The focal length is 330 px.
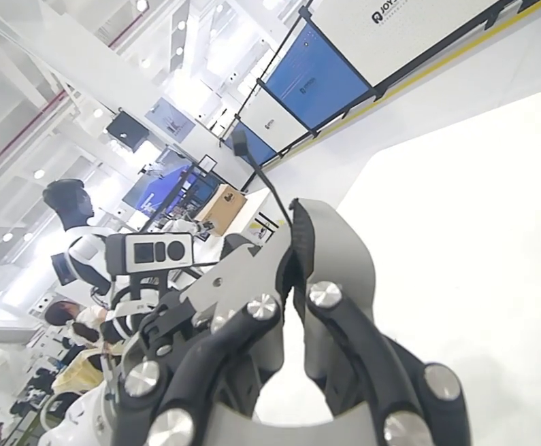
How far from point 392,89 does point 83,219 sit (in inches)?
101.58

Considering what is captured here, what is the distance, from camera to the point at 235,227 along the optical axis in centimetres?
162.1

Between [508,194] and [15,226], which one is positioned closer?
[508,194]

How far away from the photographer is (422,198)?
45.6cm

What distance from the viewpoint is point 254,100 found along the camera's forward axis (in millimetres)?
3887

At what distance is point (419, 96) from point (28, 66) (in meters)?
5.62

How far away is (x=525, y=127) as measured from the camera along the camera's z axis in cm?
36.5

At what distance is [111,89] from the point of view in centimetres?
425.8

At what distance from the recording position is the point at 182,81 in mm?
5863

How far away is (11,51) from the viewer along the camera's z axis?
4649 mm

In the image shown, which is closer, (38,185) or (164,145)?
(164,145)

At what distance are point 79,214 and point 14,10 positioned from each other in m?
3.79

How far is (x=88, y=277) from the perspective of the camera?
4.980ft

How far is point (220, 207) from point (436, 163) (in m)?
1.35

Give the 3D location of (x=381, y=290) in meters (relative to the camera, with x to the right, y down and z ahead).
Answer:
(0.159, 0.093, 0.408)

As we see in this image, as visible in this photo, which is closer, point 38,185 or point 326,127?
point 326,127

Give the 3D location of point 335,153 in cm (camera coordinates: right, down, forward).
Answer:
(64.7, -63.6, 280.2)
